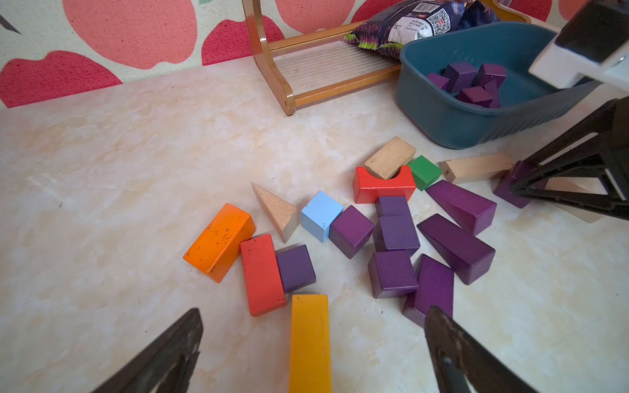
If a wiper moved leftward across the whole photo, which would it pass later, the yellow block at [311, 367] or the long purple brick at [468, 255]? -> the yellow block
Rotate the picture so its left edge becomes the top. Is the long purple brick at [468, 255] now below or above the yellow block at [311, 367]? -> below
